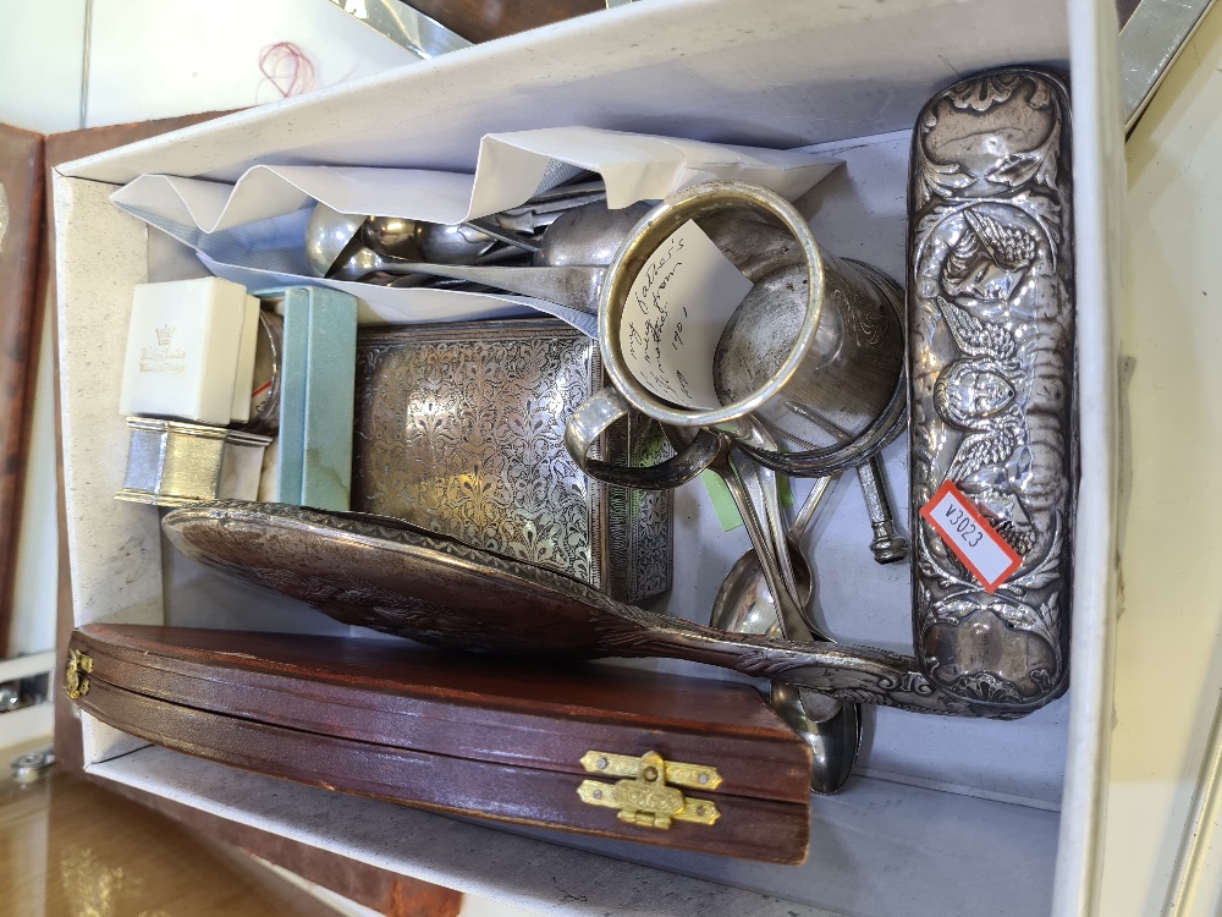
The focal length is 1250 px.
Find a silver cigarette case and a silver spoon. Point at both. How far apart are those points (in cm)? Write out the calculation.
Silver cigarette case: pixel (506, 450), depth ~ 43.9 cm
Silver spoon: pixel (787, 698), depth ~ 41.1 cm
Offset across the image ~ 12.5 cm
Depth offset = 43.9 - 41.1 = 2.8 cm
Straight-line distance = sqrt(offset across the image**2 + depth offset**2) = sqrt(12.5**2 + 2.8**2) = 12.8 cm
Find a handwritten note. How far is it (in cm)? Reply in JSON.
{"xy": [681, 316], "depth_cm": 37.9}
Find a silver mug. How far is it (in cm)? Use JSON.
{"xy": [764, 347], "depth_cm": 37.8}
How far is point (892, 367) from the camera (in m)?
0.380
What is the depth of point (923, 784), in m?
0.409
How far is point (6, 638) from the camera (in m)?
0.573
